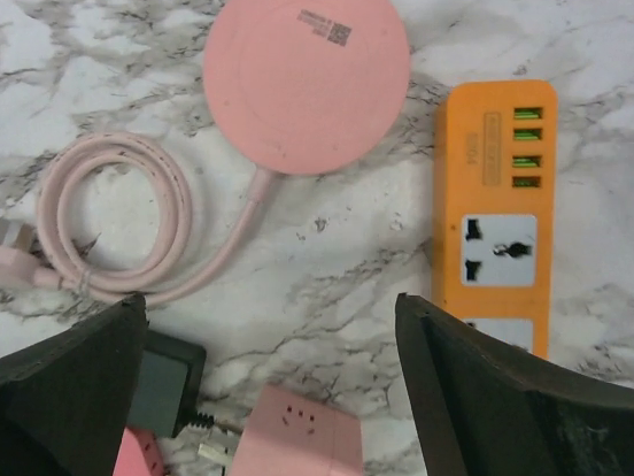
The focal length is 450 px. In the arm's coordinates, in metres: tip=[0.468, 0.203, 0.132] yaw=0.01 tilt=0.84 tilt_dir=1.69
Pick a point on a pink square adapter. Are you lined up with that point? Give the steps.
Pink square adapter: pixel (295, 469)
Going straight down, the gripper lands at: (306, 276)
Gap right in the image ~ -0.001 m
Gap up in the image ~ -0.082 m
Image right, in the arm's axes = (cos(yaw), sin(yaw)) = (cos(0.01), sin(0.01)) = (1.000, 0.010)
Image up, in the arm's axes = (-sin(yaw), cos(yaw)) = (-0.010, 1.000)
Move = gap right * image right + gap up * image up = -0.001 * (1.000, 0.010) + (-0.082) * (-0.010, 1.000) = (0.000, -0.082) m
Target = tip + move = (0.468, 0.203) + (0.000, -0.082) = (0.468, 0.121) m
Distance to move = sqrt(0.000**2 + (-0.082)**2) = 0.082 m
Lined up (within 0.02 m)? 0.082 >= 0.02, so no
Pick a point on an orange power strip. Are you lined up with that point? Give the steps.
Orange power strip: pixel (495, 127)
Going straight down, the gripper lands at: (306, 276)
Gap right in the image ~ 0.093 m
Gap up in the image ~ 0.072 m
Image right, in the arm's axes = (cos(yaw), sin(yaw)) = (cos(0.01), sin(0.01)) = (1.000, 0.010)
Image up, in the arm's axes = (-sin(yaw), cos(yaw)) = (-0.010, 1.000)
Move = gap right * image right + gap up * image up = 0.093 * (1.000, 0.010) + 0.072 * (-0.010, 1.000) = (0.092, 0.073) m
Target = tip + move = (0.468, 0.203) + (0.092, 0.073) = (0.560, 0.276) m
Distance to move = sqrt(0.092**2 + 0.073**2) = 0.117 m
Lined up (within 0.02 m)? 0.117 >= 0.02, so no
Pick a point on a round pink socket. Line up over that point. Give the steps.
Round pink socket: pixel (306, 71)
Going straight down, the gripper lands at: (306, 276)
Gap right in the image ~ 0.005 m
Gap up in the image ~ 0.104 m
Image right, in the arm's axes = (cos(yaw), sin(yaw)) = (cos(0.01), sin(0.01)) = (1.000, 0.010)
Image up, in the arm's axes = (-sin(yaw), cos(yaw)) = (-0.010, 1.000)
Move = gap right * image right + gap up * image up = 0.005 * (1.000, 0.010) + 0.104 * (-0.010, 1.000) = (0.004, 0.104) m
Target = tip + move = (0.468, 0.203) + (0.004, 0.104) = (0.472, 0.307) m
Distance to move = sqrt(0.004**2 + 0.104**2) = 0.104 m
Lined up to begin with (within 0.02 m)? 0.104 >= 0.02, so no
